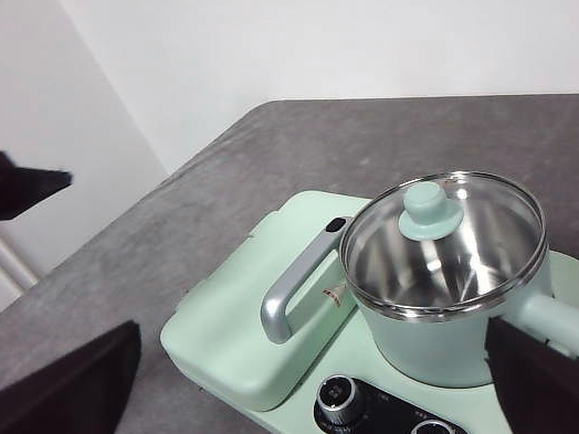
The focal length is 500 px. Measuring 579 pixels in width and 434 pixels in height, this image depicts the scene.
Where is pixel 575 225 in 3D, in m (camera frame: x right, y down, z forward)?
(0.310, 0.010, 0.529)

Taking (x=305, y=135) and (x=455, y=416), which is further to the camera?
(x=305, y=135)

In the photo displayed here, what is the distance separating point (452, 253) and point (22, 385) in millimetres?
348

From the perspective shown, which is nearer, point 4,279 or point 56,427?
point 56,427

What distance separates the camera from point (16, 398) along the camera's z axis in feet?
0.286

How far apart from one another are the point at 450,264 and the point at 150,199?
70.9 centimetres

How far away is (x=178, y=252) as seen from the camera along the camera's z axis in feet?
2.595

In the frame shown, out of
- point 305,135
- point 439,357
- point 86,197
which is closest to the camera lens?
point 439,357

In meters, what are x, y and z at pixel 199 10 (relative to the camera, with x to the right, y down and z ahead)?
(-0.200, -0.461, 1.125)

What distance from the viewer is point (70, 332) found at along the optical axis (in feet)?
2.390

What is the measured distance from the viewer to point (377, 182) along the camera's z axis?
736mm

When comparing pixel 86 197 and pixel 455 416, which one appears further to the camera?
pixel 86 197

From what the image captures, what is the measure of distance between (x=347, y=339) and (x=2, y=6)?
1.316 meters

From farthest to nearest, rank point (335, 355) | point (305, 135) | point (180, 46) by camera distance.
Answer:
point (180, 46) → point (305, 135) → point (335, 355)

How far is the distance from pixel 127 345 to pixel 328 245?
35.1 centimetres

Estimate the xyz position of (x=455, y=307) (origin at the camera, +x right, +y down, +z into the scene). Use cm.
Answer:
(11.1, 6.1, 32.9)

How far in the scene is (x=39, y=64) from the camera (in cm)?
138.7

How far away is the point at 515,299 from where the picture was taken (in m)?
0.330

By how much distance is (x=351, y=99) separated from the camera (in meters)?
1.008

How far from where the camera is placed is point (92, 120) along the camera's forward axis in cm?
151.6

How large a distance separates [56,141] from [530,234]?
140.2 cm

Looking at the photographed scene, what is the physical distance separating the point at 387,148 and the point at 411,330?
0.496m

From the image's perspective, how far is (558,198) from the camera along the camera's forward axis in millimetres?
570
